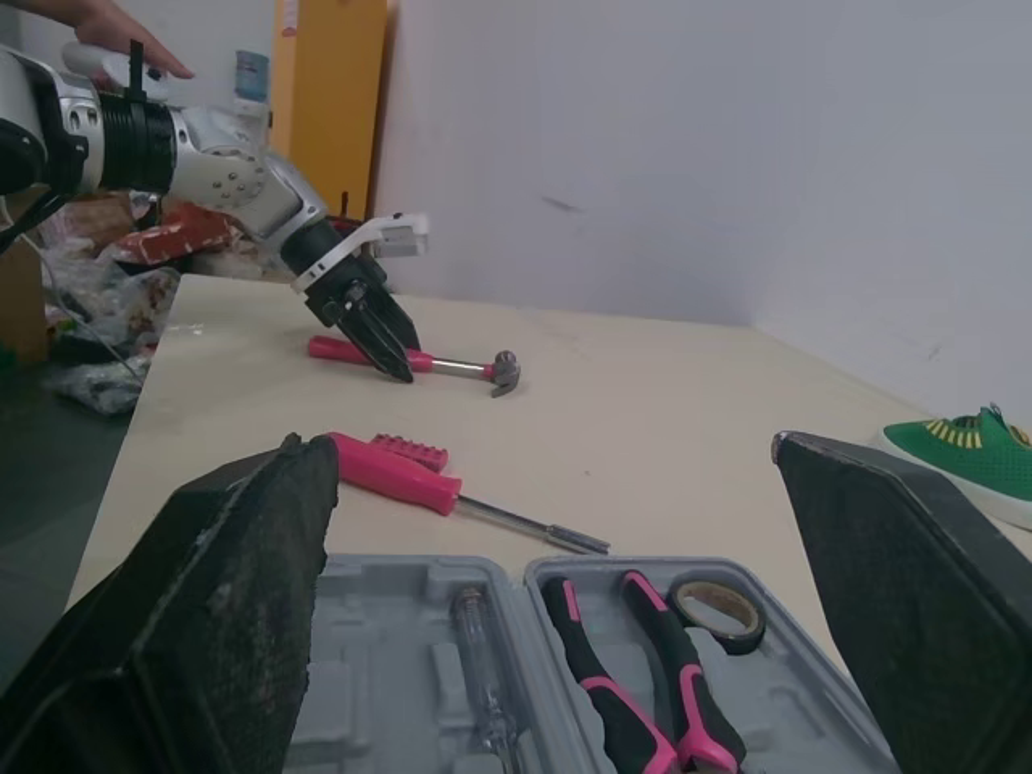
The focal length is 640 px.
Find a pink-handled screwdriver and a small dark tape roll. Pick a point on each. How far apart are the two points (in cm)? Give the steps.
Pink-handled screwdriver: at (371, 468), depth ~ 35.4 cm
Small dark tape roll: at (715, 595), depth ~ 30.3 cm
Offset in the image plane ~ 18.4 cm
Depth offset = 35.4 - 30.3 = 5.1 cm
Total distance = sqrt(offset in the image plane**2 + depth offset**2) = sqrt(18.4**2 + 5.1**2) = 19.1 cm
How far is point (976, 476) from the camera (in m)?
0.52
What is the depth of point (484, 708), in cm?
21.5
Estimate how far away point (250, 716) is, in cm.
6.4
